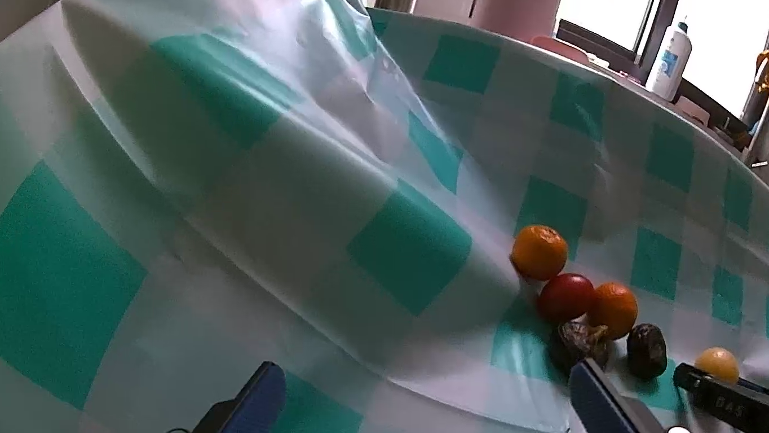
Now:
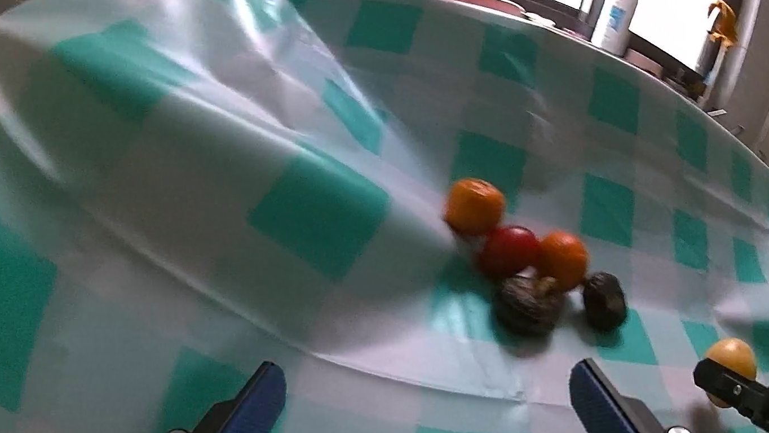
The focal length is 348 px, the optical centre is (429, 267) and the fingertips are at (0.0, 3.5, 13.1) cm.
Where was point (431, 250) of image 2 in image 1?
[497, 290]
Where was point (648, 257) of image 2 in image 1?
[688, 311]
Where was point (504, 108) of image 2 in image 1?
[572, 158]
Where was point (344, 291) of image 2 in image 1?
[421, 323]
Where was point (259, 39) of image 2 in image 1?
[354, 66]
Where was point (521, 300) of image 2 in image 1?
[577, 345]
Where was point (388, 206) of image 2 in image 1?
[468, 248]
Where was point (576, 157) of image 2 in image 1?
[632, 210]
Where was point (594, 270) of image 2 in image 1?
[641, 321]
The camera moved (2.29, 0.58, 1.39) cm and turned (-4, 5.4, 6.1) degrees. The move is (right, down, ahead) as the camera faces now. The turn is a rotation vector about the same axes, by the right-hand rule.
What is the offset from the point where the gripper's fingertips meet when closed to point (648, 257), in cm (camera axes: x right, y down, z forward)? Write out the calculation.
Match in image 1: (688, 311)
Lens distortion: too large to triangulate
Depth by eye ≈ 26.9 cm
Right of the camera ≈ 19.7 cm
Down from the camera ≈ -0.8 cm
From the fingertips = (right, down, depth) - fingertips = (19.7, -0.8, 26.9) - (0.0, 3.5, 13.1) = (19.7, -4.3, 13.8) cm
Would closing now pinch that exact spot? no
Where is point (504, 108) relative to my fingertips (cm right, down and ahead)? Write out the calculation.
Match in image 1: (572, 158)
Lens distortion: too large to triangulate
Depth by eye ≈ 25.7 cm
Right of the camera ≈ 6.1 cm
Down from the camera ≈ -12.8 cm
From the fingertips = (right, down, depth) - fingertips = (6.1, -12.8, 25.7) - (0.0, 3.5, 13.1) = (6.1, -16.3, 12.6) cm
Would closing now pinch that exact spot? no
